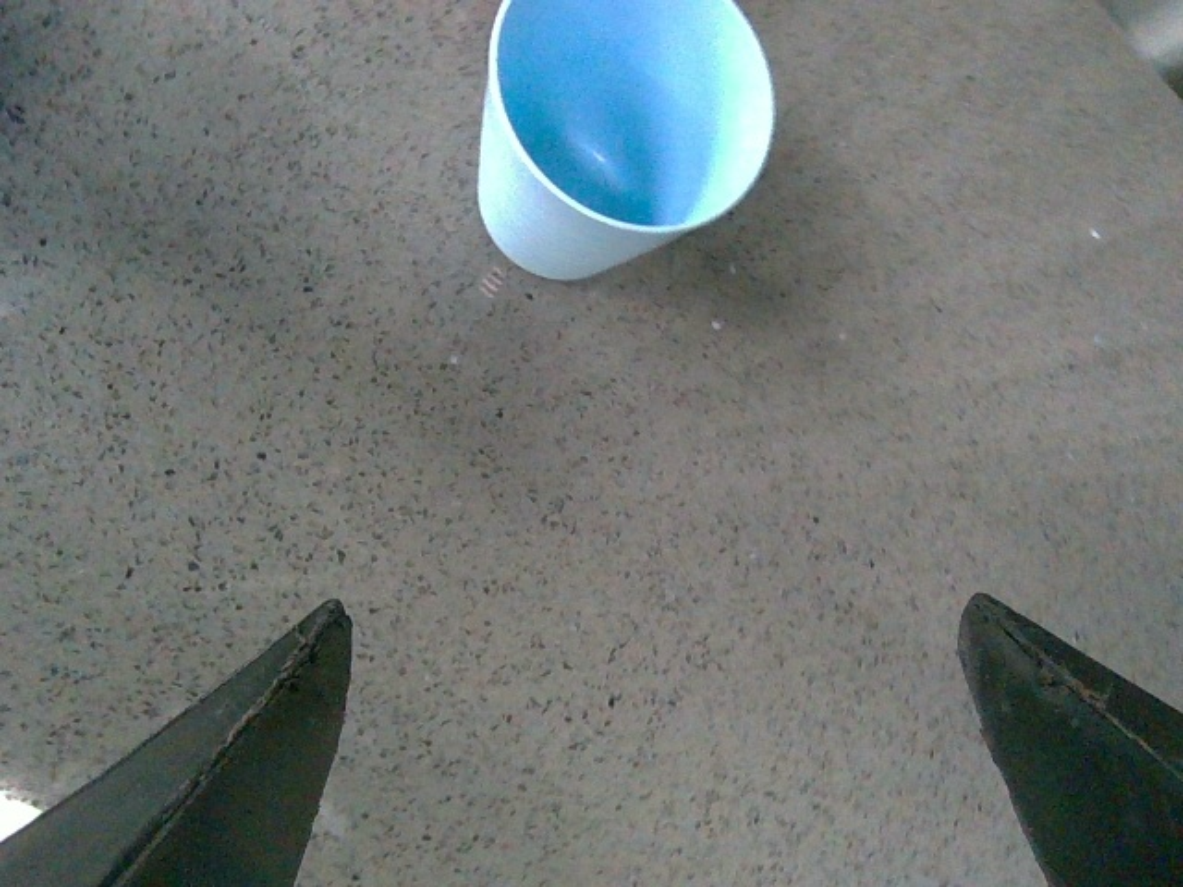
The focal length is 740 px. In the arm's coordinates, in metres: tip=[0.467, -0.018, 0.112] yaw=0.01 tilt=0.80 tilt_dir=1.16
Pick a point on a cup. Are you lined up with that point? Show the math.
Cup: at (625, 128)
Going straight down, the gripper lands at: (432, 599)
Offset right in the picture ≈ 0.048 m
Offset up in the picture ≈ 0.157 m
Picture right, in the arm's axes = (cos(yaw), sin(yaw)) = (cos(0.01), sin(0.01)) = (1.000, 0.010)
Picture up, in the arm's axes = (-sin(yaw), cos(yaw)) = (-0.010, 1.000)
Move = offset right × picture right + offset up × picture up = 0.048 × (1.000, 0.010) + 0.157 × (-0.010, 1.000) = (0.046, 0.157) m
New position = tip + move = (0.467, -0.018) + (0.046, 0.157) = (0.513, 0.139) m
Distance to move = √(0.046² + 0.157²) = 0.164 m
Lined up (within 0.02 m)? 0.164 ≥ 0.02, so no
